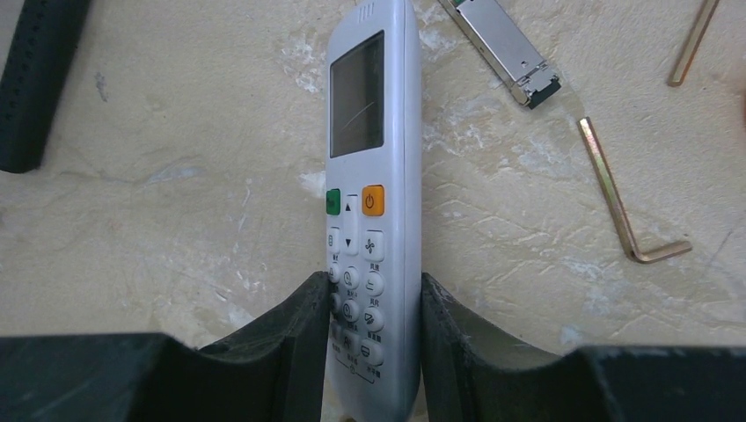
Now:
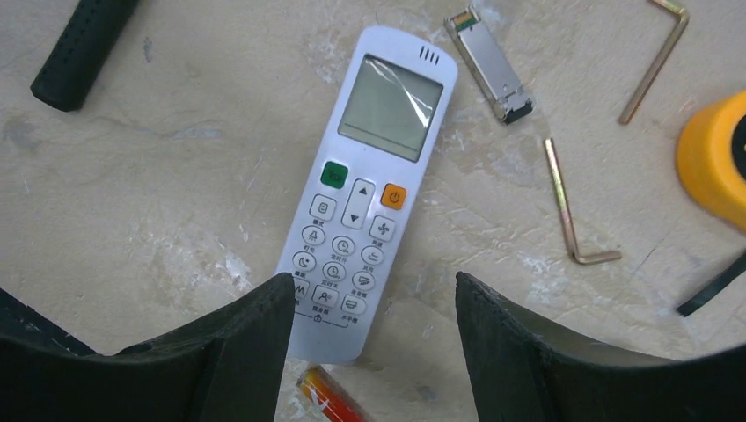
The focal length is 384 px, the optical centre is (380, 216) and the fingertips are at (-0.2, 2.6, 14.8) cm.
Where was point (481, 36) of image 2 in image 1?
[485, 6]
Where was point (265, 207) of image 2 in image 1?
[262, 247]
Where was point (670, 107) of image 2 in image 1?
[732, 55]
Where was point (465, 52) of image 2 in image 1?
[468, 28]
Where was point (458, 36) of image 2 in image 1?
[457, 10]
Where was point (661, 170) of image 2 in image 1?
[731, 134]
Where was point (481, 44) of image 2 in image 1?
[486, 16]
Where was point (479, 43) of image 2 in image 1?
[484, 15]
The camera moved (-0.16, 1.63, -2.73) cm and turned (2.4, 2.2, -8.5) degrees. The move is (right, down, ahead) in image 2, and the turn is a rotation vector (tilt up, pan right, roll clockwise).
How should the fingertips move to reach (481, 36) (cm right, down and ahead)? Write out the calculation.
Match in image 1: (485, 6)
Lens distortion: small
With the camera's turn undone = (485, 6) rotated by (-2.4, -2.2, 8.5) degrees = (495, 45)
Disparity in x = 495 - 481 = 14 px
Pixels from centre = 495 - 380 = 115 px
Depth = (focal length · move right - pixels from centre · move ahead) / disparity = (384 · (-0.16) - 115 · (-2.73)) / 14 = (-61.44 - (-313.95)) / 14 = 252.51 / 14 = 18.0 cm
Right of the camera = (x - centre x) · depth / focal length = (481 - 380) · 18.0 / 384 = 4.7 cm
Down from the camera = (y - centre y) · depth / focal length = (36 - 216) · 18.0 / 384 = -8.4 cm
From the fingertips = (right, down, depth) - fingertips = (4.7, -8.4, 18.0) - (-0.2, 2.6, 14.8) = (4.9, -11.0, 3.2) cm
Is that point where the fingertips would close? no
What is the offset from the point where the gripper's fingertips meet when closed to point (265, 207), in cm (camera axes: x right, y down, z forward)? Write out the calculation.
Match in image 1: (262, 247)
Lens distortion: small
With the camera's turn undone = (262, 247) rotated by (-2.4, -2.2, 8.5) degrees = (241, 244)
Disparity in y = 244 - 207 = 37 px
Pixels from centre = 244 - 216 = 28 px
Depth = (focal length · move down - pixels from centre · move ahead) / disparity = (384 · 1.63 - 28 · (-2.73)) / 37 = (625.92 - (-76.44)) / 37 = 702.36 / 37 = 19.0 cm
Right of the camera = (x - centre x) · depth / focal length = (265 - 380) · 19.0 / 384 = -5.7 cm
Down from the camera = (y - centre y) · depth / focal length = (207 - 216) · 19.0 / 384 = -0.4 cm
From the fingertips = (right, down, depth) - fingertips = (-5.7, -0.4, 19.0) - (-0.2, 2.6, 14.8) = (-5.5, -3.0, 4.2) cm
Is that point where the fingertips would close? no
